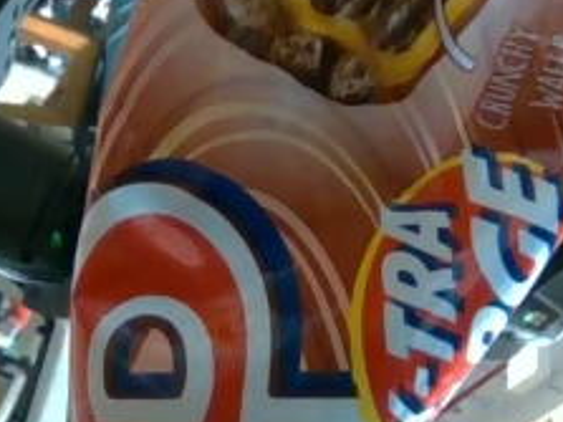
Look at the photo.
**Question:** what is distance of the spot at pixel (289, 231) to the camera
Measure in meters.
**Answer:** 0.079

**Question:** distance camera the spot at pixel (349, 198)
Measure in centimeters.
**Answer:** 8.0

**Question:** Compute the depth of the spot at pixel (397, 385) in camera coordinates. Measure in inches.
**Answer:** 3.1

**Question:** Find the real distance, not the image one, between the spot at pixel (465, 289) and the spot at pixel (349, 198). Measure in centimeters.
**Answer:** 1.4

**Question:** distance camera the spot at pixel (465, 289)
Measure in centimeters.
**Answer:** 8.1

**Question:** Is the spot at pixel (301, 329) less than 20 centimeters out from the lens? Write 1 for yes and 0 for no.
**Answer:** 1

